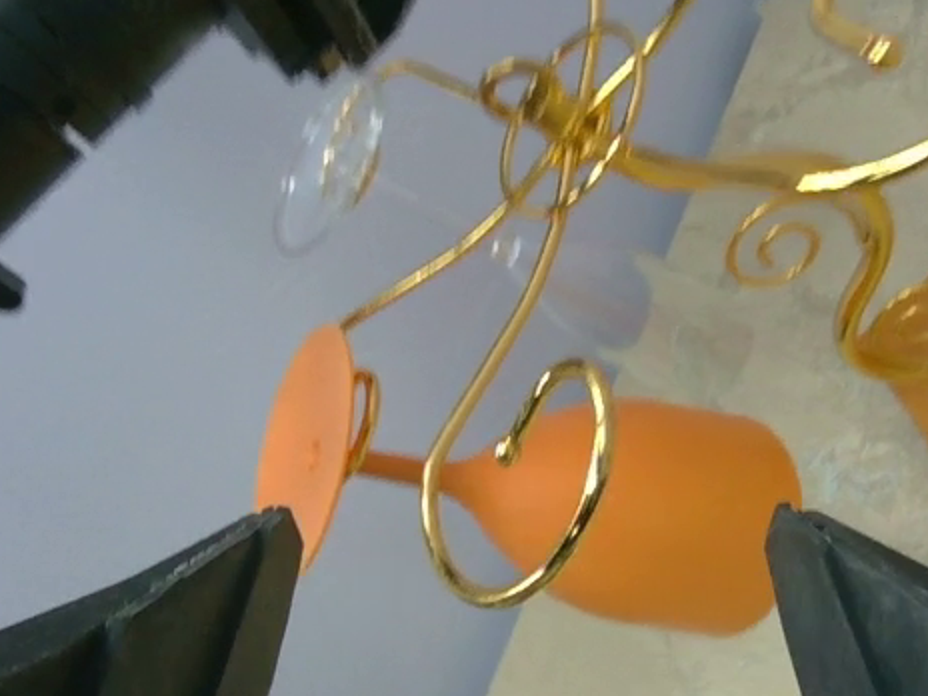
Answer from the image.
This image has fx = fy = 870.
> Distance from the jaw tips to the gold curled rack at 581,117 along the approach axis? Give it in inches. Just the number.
5.0
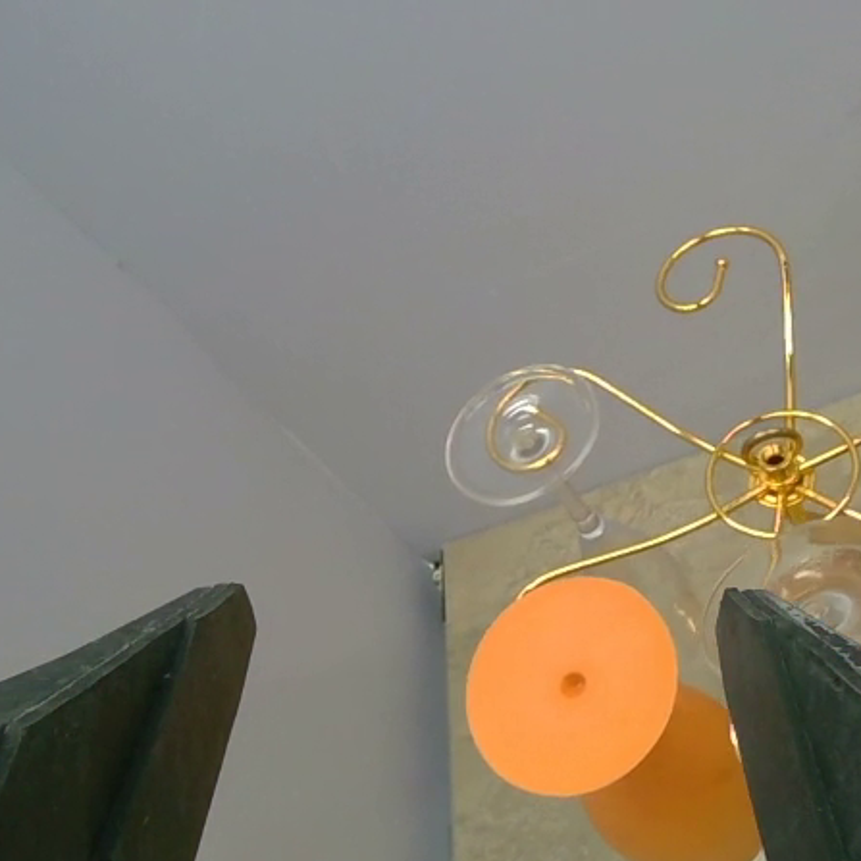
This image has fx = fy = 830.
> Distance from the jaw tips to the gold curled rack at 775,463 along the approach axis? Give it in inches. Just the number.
5.0
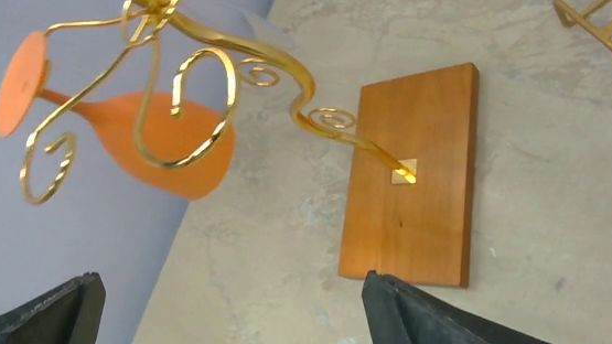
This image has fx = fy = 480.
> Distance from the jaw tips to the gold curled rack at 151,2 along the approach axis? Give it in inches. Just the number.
7.2
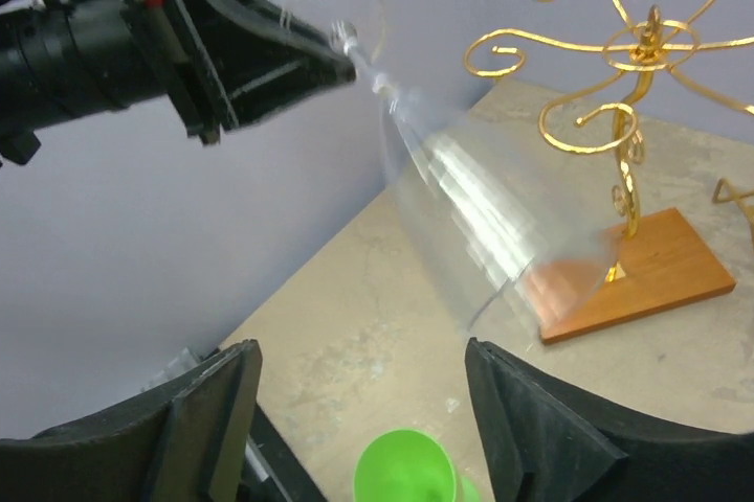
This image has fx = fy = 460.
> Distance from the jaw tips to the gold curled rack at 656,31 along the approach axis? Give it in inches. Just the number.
9.3
